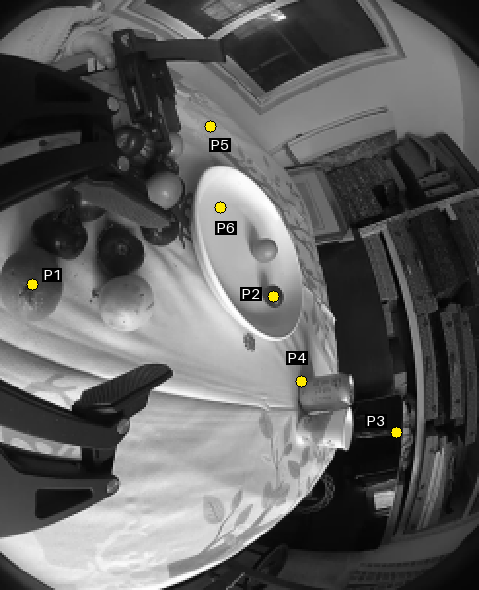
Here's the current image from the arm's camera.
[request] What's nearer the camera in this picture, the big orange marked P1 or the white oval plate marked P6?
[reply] big orange
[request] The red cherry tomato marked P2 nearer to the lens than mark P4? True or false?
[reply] true
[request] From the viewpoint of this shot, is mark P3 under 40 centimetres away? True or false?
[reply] false
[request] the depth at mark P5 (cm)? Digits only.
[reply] 36.8
